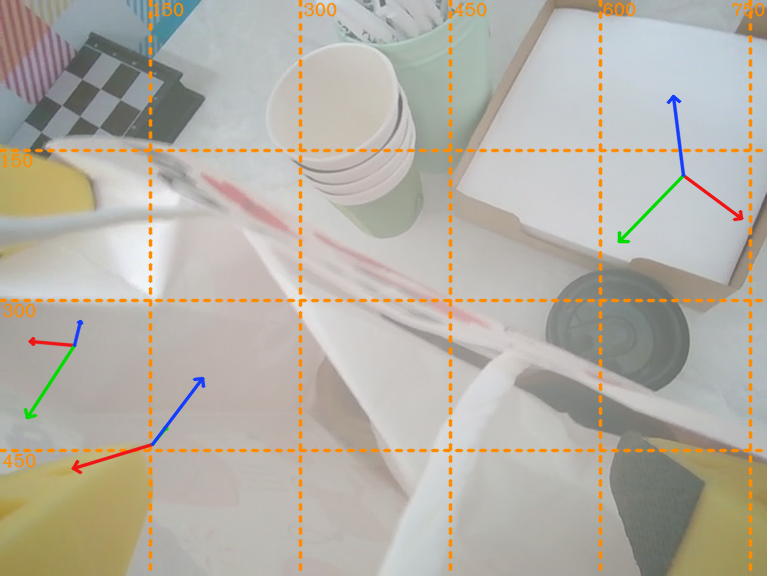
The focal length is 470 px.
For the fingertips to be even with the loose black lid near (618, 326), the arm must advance two hundred twenty-three millimetres.
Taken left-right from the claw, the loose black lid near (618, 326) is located one hundred seventy millimetres to the right.
